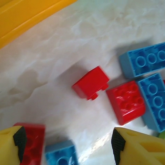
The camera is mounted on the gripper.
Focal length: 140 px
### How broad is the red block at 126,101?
1.4 in.

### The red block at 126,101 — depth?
6.2 in.

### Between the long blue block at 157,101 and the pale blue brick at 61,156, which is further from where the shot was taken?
The long blue block.

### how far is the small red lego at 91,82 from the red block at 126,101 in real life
2.0 in.

